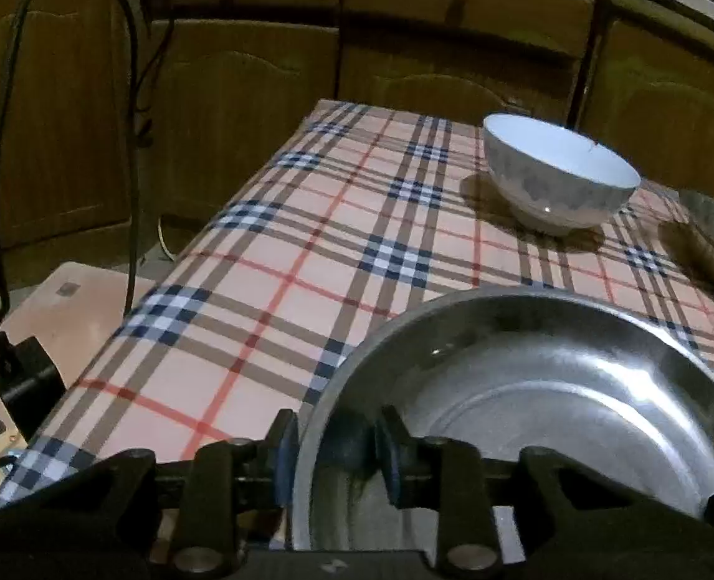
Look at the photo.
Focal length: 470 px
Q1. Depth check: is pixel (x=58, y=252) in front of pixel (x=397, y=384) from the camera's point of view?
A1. nope

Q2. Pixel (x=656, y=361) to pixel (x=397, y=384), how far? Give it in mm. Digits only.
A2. 131

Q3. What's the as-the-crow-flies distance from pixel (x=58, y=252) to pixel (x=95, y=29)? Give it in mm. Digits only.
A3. 486

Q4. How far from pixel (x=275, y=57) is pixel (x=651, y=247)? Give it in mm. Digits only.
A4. 630

